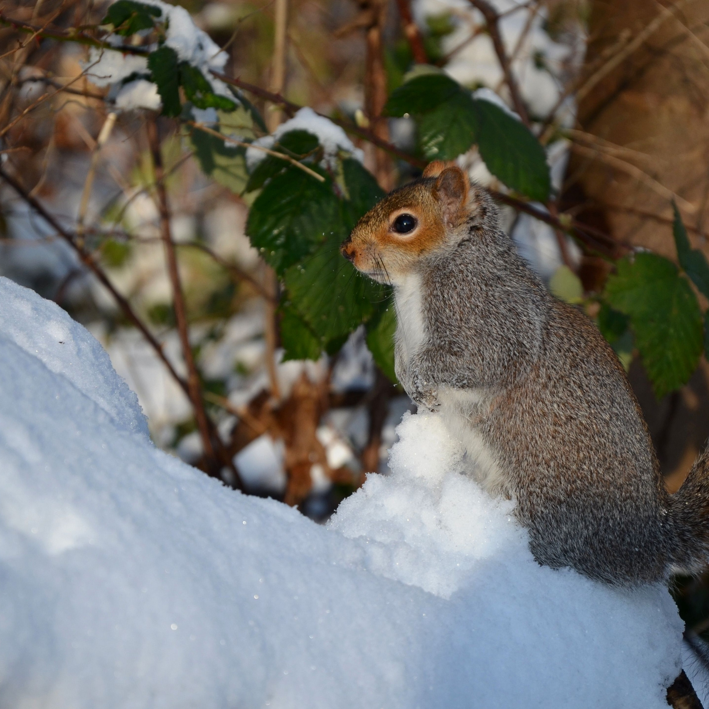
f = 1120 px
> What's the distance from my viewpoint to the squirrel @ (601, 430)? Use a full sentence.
The camera sees the squirrel @ (601, 430) at a depth of 46.5 cm.
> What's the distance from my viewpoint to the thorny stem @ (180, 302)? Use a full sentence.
The camera sees the thorny stem @ (180, 302) at a depth of 70.5 cm.
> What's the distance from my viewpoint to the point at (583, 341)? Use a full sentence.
The camera sees the point at (583, 341) at a depth of 49.4 cm.
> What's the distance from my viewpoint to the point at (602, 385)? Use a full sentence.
The camera sees the point at (602, 385) at a depth of 47.8 cm.
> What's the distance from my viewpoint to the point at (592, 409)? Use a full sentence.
The camera sees the point at (592, 409) at a depth of 46.9 cm.
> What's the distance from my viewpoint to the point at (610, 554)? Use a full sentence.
The camera sees the point at (610, 554) at a depth of 45.1 cm.
